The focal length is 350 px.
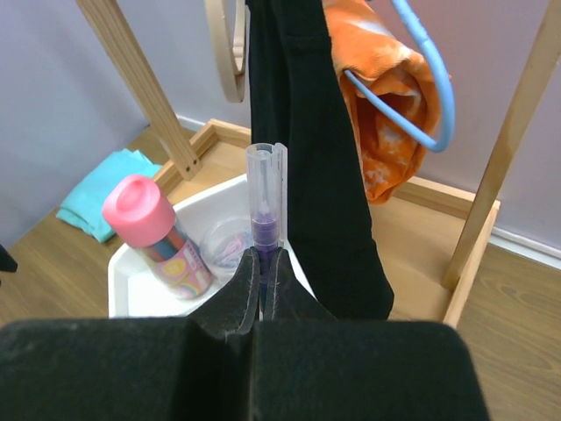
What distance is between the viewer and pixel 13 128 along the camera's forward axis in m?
0.68

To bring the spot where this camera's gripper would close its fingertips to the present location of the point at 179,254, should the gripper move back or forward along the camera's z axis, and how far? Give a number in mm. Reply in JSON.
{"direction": "forward", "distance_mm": 124}

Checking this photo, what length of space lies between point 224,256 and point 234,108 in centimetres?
49.9

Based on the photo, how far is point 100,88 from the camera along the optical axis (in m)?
0.78

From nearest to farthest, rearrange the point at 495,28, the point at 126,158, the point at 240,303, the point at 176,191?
the point at 240,303
the point at 495,28
the point at 176,191
the point at 126,158

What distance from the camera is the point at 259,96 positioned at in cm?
31.7

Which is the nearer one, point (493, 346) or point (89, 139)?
point (493, 346)

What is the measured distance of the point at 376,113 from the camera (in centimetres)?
34.7

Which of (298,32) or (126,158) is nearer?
(298,32)

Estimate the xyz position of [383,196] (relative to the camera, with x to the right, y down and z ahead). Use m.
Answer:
(0.124, -0.019, 0.424)

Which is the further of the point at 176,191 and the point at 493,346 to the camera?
the point at 176,191

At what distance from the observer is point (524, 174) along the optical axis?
44.0 centimetres

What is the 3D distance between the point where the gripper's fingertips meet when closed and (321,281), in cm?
17.7

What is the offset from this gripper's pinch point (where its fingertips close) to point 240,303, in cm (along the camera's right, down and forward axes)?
(-0.5, 0.4, -6.0)

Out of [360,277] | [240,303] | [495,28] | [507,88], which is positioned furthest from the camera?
[507,88]

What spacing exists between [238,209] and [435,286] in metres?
0.32

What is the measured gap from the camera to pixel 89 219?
0.66m

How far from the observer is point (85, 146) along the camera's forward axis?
806mm

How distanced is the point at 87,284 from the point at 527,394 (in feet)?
2.21

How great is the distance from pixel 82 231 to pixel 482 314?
719 mm

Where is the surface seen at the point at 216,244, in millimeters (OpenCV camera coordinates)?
(-57, 28, 298)

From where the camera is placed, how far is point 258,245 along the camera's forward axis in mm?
139

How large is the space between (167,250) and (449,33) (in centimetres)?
36.5

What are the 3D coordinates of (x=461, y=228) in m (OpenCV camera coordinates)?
(0.275, 0.025, 0.526)

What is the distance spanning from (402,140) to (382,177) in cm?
6.4

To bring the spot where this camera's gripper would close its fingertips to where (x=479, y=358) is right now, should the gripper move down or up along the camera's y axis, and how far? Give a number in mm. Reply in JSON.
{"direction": "down", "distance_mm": 162}

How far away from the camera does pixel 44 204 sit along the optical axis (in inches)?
30.55
